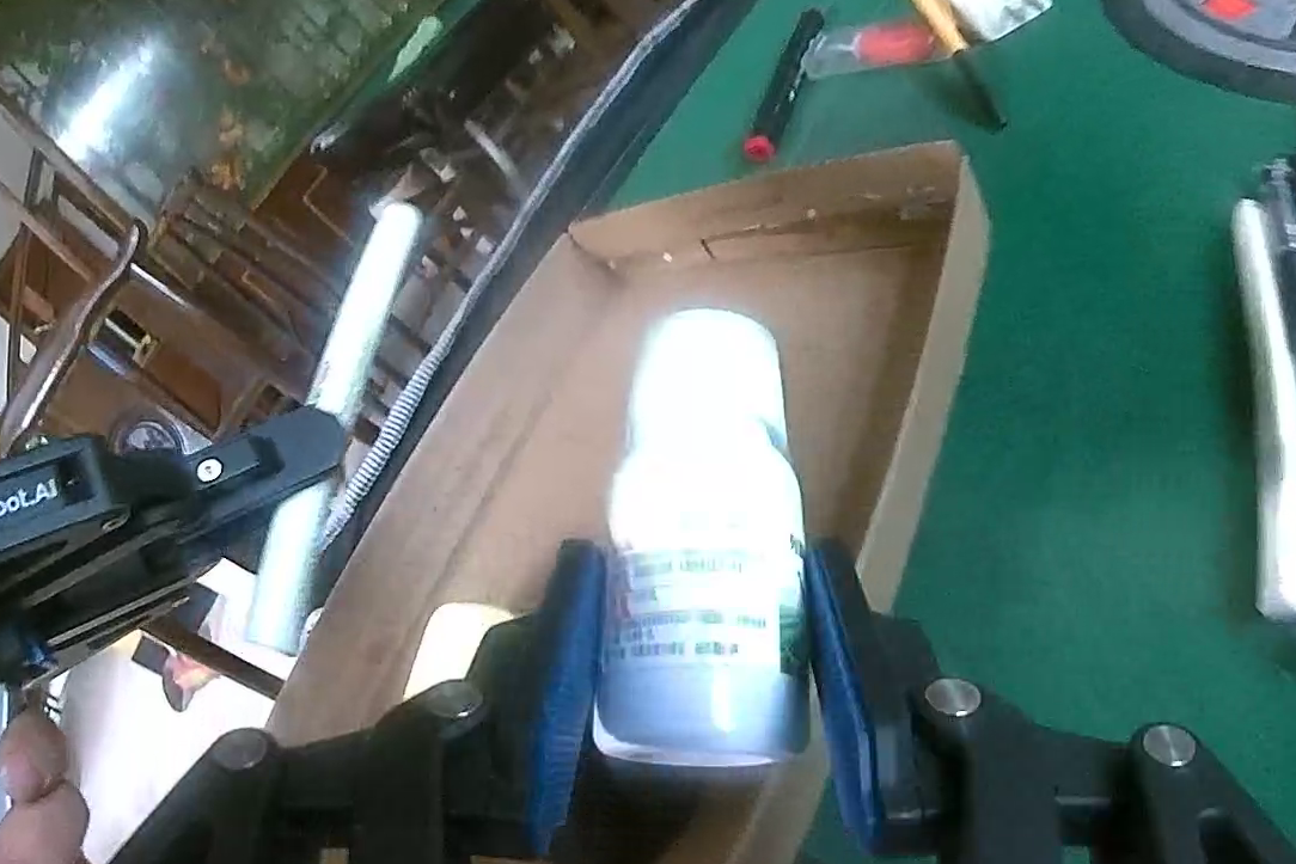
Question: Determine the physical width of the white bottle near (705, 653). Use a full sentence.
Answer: The white bottle near (705, 653) has a width of 2.9 centimeters.

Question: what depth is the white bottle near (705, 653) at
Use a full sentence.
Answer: In camera coordinates, the white bottle near (705, 653) has a depth of 9.7 centimeters.

